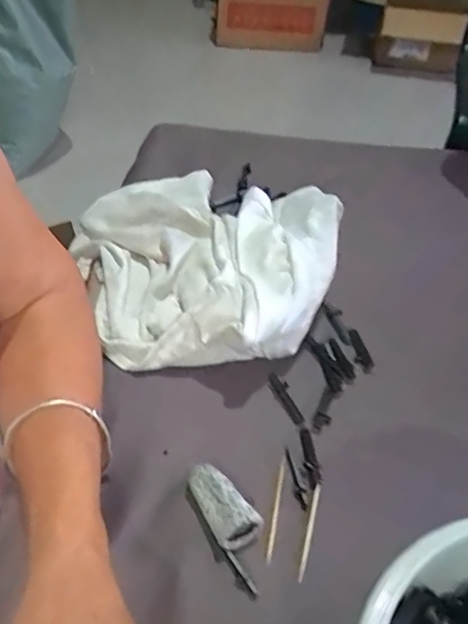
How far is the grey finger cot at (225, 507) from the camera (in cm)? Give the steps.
Opposite edges: (190, 471), (251, 542)
Actual span: about 5.1 cm
Apparent span = sqrt((251 - 190)^2 + (542 - 471)^2) = 94 px
Focal length: about 520 px
Depth = focal length * actual span / apparent span = 520 * 5.1 / 94 = 28.2 cm
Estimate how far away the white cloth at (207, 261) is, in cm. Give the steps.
Opposite edges: (69, 253), (337, 253)
Actual span: about 21.1 cm
Apparent span = 337 - 69 = 268 px
Depth = focal length * actual span / apparent span = 520 * 21.1 / 268 = 40.9 cm
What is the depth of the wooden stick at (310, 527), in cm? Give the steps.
Opposite edges: (317, 484), (299, 582)
Actual span: about 5.4 cm
Apparent span = sqrt((317 - 299)^2 + (582 - 484)^2) = 100 px
Depth = focal length * actual span / apparent span = 520 * 5.4 / 100 = 28.1 cm
